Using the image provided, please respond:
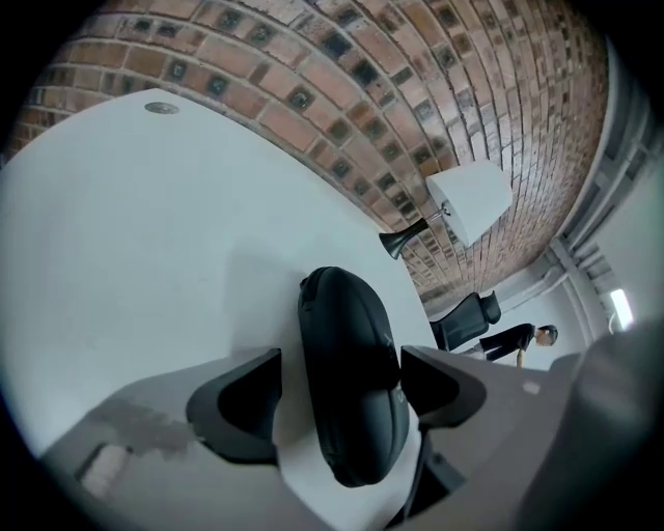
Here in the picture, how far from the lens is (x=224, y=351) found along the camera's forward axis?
8.1 cm

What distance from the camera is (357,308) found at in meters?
0.106

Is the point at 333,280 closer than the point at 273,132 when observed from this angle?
Yes

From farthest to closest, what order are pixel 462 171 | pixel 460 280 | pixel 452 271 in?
pixel 460 280 > pixel 452 271 > pixel 462 171

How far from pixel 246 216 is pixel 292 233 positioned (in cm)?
5.7

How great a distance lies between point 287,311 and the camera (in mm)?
130

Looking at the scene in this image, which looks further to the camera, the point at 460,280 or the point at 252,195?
the point at 460,280

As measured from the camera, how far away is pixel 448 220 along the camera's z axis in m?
0.378

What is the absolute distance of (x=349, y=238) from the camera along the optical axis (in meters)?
0.295

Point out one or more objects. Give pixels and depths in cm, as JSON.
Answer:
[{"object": "case", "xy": [351, 353], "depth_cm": 9.8}]

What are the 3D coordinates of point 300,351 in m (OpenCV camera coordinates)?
(-0.031, 0.068, 0.119)

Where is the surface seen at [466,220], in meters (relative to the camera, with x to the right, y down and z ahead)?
(0.280, -0.107, 0.276)

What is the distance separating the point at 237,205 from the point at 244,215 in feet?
0.046

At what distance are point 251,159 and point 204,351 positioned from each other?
0.253m

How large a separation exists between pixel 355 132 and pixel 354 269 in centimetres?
29.5

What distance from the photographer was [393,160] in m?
0.334

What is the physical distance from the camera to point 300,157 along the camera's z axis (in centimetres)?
30.1

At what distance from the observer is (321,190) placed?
31.2 cm
